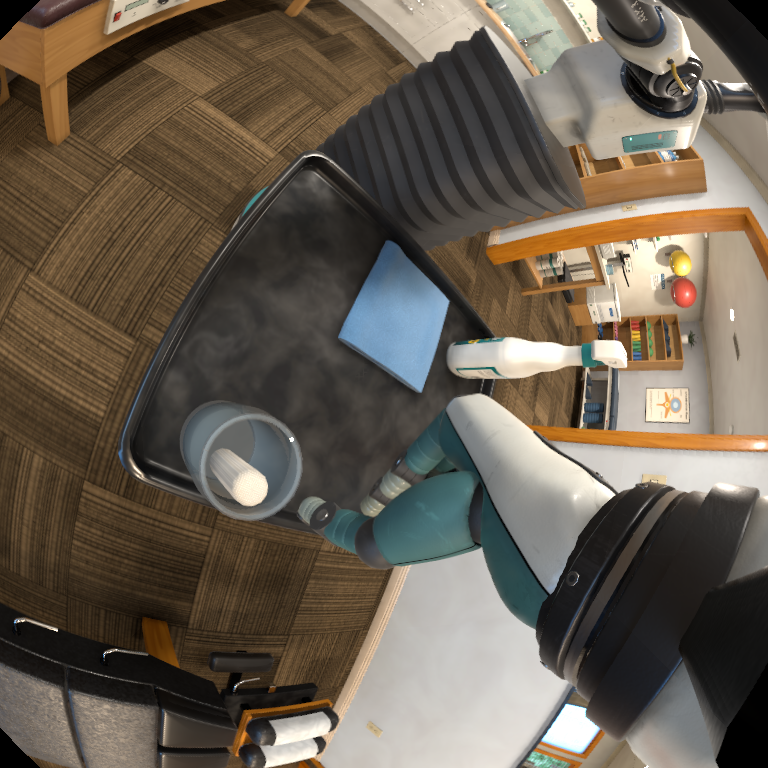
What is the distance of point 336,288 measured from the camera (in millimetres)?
346

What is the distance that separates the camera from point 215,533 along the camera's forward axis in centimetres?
91.9

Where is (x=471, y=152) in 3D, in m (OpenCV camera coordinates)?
(0.141, -0.373, 0.389)

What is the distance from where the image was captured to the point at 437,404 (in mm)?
472

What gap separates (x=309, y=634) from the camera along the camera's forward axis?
1144 millimetres

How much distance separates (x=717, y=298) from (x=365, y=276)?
15.768ft

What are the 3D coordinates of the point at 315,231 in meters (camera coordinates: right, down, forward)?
(-0.079, -0.176, 0.324)

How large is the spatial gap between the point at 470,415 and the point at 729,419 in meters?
4.435

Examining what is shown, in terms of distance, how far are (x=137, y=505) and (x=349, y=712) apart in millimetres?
1766

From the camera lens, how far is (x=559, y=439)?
126.0 cm

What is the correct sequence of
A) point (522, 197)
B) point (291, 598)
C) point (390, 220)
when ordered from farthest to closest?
point (291, 598) > point (522, 197) > point (390, 220)

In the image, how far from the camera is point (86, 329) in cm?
63.5

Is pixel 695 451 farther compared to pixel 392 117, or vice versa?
pixel 695 451

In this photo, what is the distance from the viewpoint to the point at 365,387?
376 millimetres

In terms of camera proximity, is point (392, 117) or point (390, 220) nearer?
point (390, 220)

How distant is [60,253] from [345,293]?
41.22 inches

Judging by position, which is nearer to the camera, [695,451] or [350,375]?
[350,375]

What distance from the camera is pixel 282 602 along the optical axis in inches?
42.22

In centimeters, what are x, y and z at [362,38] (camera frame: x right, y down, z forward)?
(-16.7, -268.1, 131.8)

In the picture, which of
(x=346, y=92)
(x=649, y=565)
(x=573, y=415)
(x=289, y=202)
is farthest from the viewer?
(x=573, y=415)

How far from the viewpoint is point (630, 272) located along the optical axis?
132.20 inches

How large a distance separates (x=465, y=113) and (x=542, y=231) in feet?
6.481

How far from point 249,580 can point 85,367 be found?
3.217 feet
